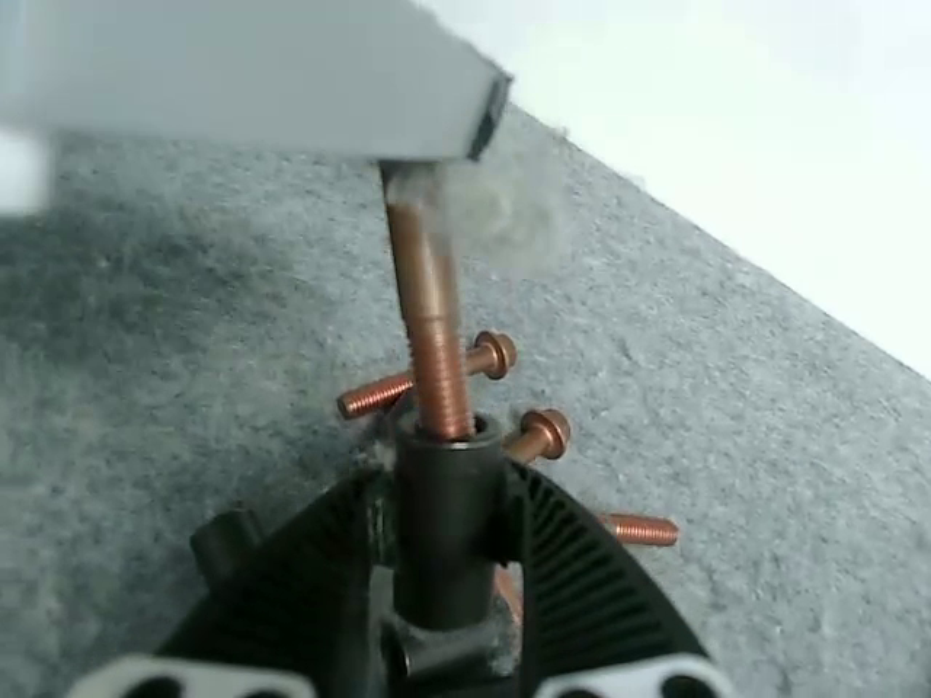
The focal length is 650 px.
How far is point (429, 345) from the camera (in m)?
0.11
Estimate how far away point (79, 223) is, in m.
0.25
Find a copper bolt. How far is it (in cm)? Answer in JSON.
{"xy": [544, 429], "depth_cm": 24.0}
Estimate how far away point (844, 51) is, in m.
0.37
